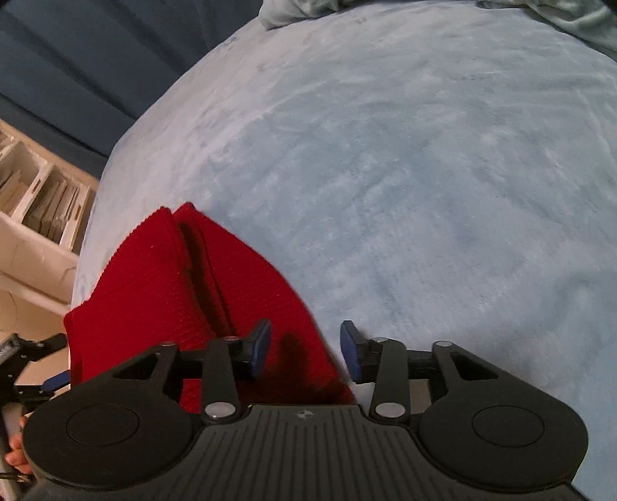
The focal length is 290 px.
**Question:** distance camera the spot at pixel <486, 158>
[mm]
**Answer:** 173 millimetres

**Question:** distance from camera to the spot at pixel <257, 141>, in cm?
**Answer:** 33.6 centimetres

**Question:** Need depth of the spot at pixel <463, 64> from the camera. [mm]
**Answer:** 222 millimetres

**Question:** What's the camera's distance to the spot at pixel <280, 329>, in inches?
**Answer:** 6.9 inches

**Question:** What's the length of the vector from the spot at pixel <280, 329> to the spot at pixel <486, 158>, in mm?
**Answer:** 190 millimetres

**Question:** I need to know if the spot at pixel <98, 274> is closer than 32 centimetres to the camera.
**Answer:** No

